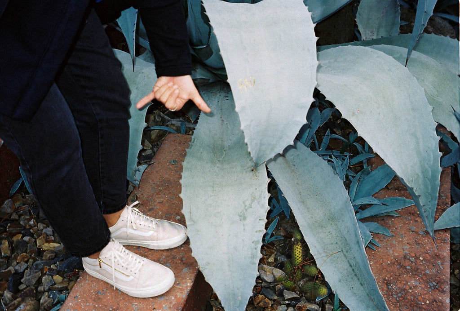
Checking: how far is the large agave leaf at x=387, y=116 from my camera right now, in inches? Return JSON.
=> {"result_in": 66.4}
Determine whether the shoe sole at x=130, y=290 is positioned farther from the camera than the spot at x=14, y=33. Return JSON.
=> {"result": true}
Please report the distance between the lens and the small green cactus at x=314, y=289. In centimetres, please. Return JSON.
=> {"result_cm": 187.7}
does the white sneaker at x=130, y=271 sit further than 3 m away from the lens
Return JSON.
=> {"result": false}
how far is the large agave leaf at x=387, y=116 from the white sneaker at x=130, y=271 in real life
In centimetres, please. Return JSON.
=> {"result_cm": 83.0}
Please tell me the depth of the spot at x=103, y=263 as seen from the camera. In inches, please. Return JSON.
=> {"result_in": 71.5}
